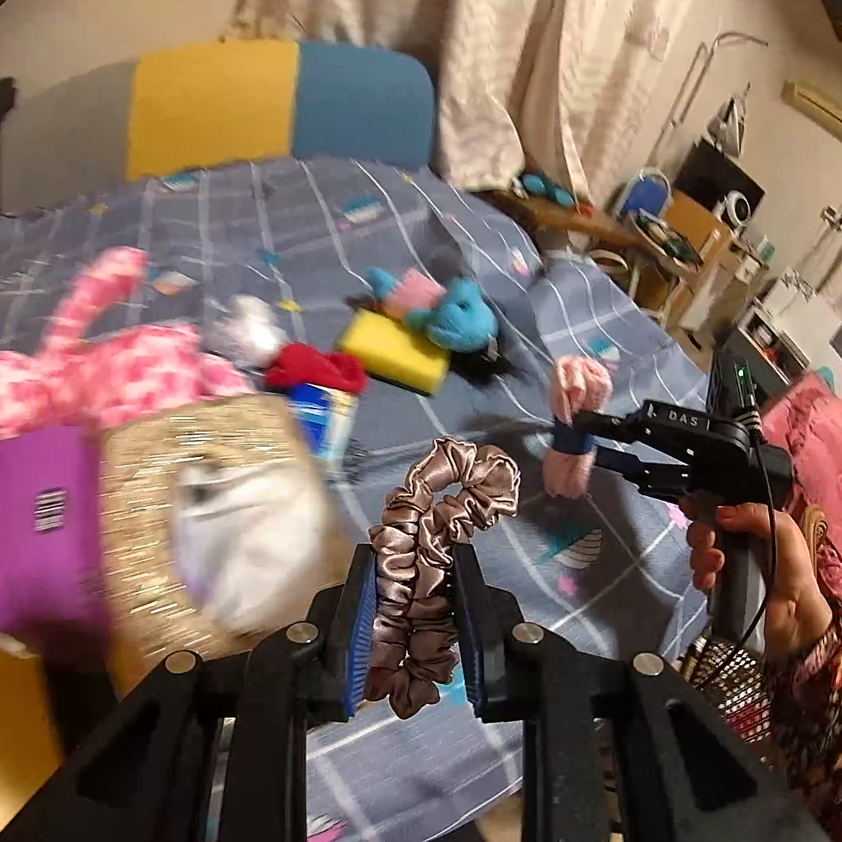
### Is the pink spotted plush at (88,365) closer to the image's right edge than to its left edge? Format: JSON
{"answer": "no"}

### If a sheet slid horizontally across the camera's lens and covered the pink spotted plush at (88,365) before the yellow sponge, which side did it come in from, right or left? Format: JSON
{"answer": "left"}

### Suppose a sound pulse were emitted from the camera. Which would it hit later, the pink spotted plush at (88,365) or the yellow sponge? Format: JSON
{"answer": "the yellow sponge"}

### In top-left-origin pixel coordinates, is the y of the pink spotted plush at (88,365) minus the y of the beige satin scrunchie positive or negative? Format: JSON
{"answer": "negative"}

